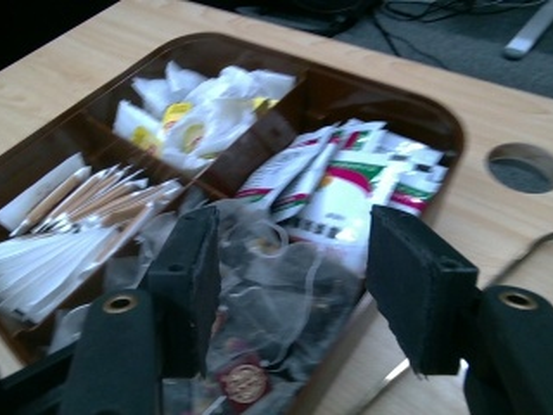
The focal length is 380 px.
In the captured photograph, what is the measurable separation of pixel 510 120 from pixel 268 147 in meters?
0.196

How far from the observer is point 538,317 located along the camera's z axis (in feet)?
0.203

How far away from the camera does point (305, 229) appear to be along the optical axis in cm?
22.4

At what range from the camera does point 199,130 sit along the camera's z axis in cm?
26.7

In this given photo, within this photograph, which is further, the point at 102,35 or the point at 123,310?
the point at 102,35

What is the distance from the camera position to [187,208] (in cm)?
22.4

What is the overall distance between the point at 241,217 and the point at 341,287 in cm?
6.6

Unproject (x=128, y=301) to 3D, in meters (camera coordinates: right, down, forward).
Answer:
(-0.027, 0.017, 0.067)

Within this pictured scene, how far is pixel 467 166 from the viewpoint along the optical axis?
283 millimetres

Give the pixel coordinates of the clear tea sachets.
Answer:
(277, 293)

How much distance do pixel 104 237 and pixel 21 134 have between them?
0.801ft

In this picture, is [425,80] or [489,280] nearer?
[489,280]

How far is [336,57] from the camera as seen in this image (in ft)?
1.260

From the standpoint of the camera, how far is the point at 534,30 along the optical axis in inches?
55.74

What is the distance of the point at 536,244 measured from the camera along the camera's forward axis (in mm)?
240

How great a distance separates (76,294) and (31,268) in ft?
0.112

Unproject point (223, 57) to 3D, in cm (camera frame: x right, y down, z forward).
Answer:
(-4.6, -12.9, 32.2)
